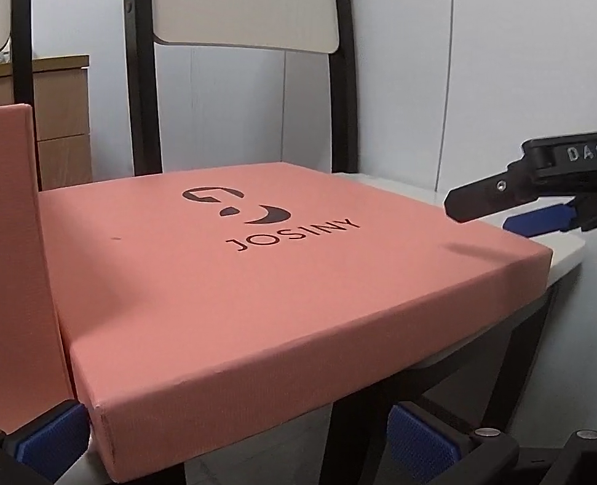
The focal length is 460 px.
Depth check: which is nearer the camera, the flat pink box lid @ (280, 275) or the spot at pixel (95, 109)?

the flat pink box lid @ (280, 275)

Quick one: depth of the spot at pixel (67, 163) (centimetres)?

about 85.7 centimetres

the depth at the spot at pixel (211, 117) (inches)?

about 40.8 inches

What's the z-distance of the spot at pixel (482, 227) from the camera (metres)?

about 0.330 metres

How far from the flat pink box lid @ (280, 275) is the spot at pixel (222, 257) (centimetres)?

about 3.5 centimetres

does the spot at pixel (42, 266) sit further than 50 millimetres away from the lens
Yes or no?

yes

